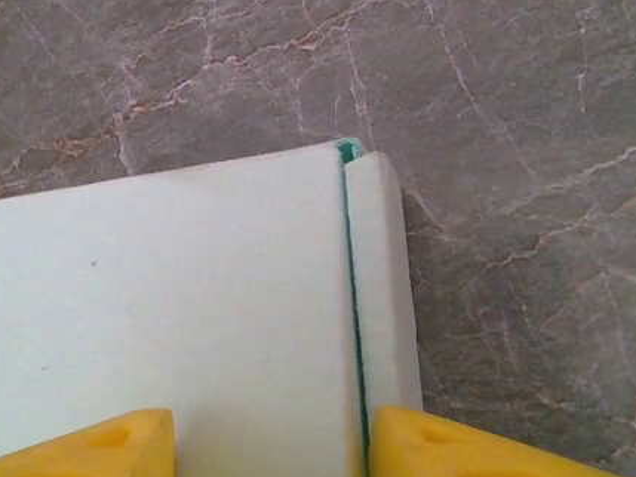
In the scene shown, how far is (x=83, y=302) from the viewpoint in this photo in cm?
10.9

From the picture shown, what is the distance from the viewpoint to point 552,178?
132mm

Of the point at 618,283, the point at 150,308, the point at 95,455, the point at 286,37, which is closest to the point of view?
the point at 95,455

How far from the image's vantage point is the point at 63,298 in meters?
0.110

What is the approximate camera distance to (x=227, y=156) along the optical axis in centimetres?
15.5

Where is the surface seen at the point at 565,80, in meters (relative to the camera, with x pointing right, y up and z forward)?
(0.055, 0.036, 0.133)

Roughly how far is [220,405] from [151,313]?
0.069 feet

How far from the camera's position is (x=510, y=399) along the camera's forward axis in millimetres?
131

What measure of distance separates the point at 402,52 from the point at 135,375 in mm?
97

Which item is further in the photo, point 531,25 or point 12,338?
point 531,25

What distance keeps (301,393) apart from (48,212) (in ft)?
0.211

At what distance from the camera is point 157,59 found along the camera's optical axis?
16.3cm

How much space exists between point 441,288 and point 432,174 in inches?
1.06

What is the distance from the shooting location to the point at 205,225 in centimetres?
10.3

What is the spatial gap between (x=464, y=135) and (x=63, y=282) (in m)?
0.095

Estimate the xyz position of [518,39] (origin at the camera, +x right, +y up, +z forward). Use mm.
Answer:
(46, 46, 136)

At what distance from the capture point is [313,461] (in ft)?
0.299

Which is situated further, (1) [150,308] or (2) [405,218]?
(2) [405,218]

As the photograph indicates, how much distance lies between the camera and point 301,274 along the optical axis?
96 millimetres

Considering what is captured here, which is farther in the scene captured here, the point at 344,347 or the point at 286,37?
the point at 286,37

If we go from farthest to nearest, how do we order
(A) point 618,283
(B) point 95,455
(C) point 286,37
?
(C) point 286,37
(A) point 618,283
(B) point 95,455

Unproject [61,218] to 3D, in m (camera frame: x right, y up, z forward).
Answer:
(-0.052, 0.004, 0.114)

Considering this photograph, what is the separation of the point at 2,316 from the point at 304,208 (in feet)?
0.222
